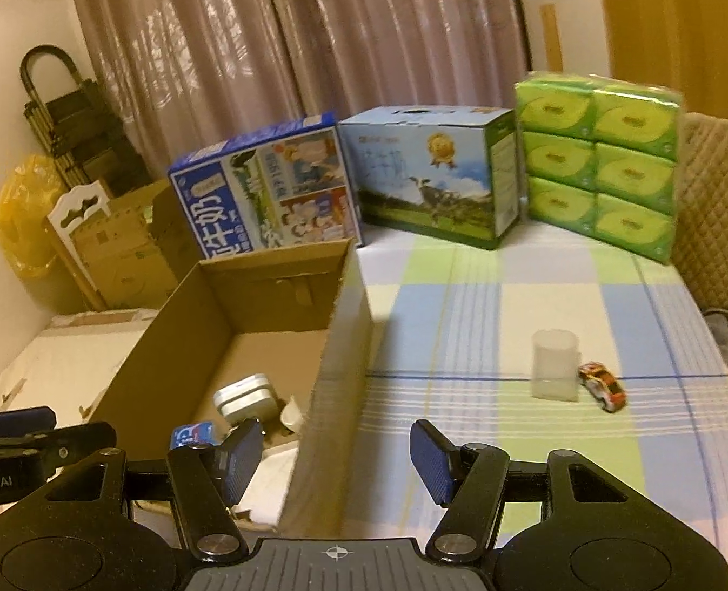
Prompt: Please report the distance between the lens and the point at (469, 215). Reply in plain English.
Response: Roughly 23.8 inches from the viewpoint.

Prompt: How far away from the viewer does the checked tablecloth located at (499, 303) sit? Reply in plain English.
Response: It's 20.3 inches away.

Prompt: The point at (307, 181) from the checked tablecloth located at (499, 303), distance? Reply in plain English.
Response: That's roughly 13.5 inches.

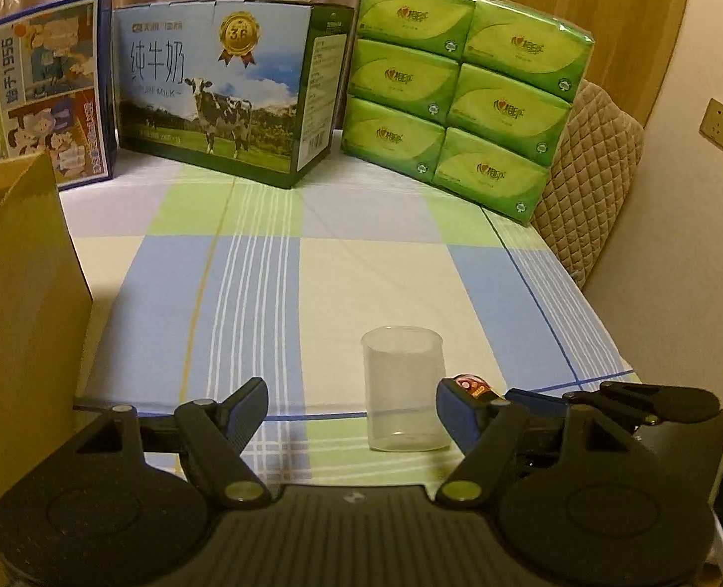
Prompt: Please report the distance between the lens and the cow located at (223, 110). Reply in plain English.
Response: Roughly 13.4 inches from the viewpoint.

Prompt: How far away from the viewer does the point at (448, 165) sit? Reply in plain English.
Response: It's 16.8 inches away.

Prompt: The point at (506, 365) from the cow located at (223, 110), distance? Reply in plain English.
Response: That's roughly 14.3 inches.

